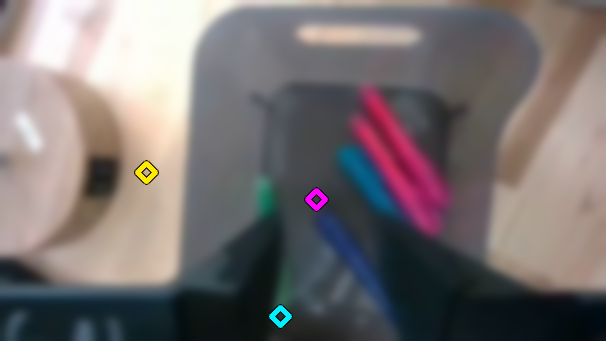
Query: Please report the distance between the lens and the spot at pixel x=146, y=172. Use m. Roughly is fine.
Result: Maybe 0.23 m.
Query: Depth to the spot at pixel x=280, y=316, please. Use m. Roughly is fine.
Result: 0.21 m or so.
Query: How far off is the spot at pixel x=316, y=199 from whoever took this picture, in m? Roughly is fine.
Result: Approximately 0.21 m.
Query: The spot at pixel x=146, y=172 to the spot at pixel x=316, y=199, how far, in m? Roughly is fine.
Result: Estimated: 0.13 m.
